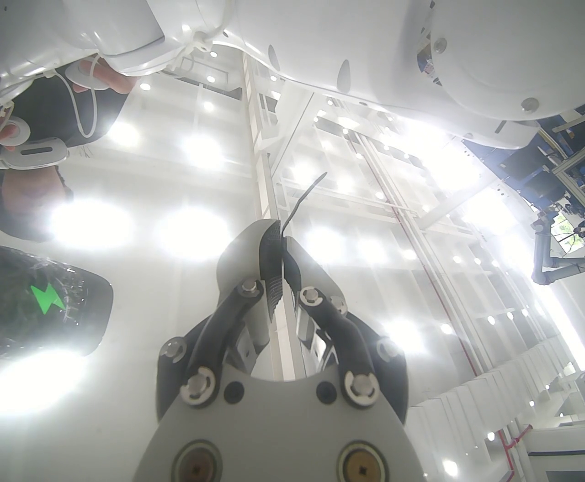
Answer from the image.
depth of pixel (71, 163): 300 cm
